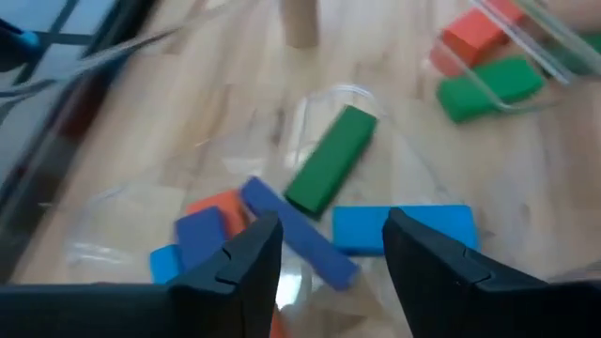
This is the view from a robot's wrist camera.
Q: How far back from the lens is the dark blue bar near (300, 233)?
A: Around 16.4 cm.
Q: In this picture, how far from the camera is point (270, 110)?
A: Looks like 22.4 cm.
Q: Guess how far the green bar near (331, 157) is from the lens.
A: Roughly 18.5 cm.
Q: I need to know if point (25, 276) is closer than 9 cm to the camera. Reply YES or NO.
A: NO.
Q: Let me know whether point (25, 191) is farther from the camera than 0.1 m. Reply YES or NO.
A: YES.
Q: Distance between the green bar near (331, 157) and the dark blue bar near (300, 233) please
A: Approximately 5.1 cm.
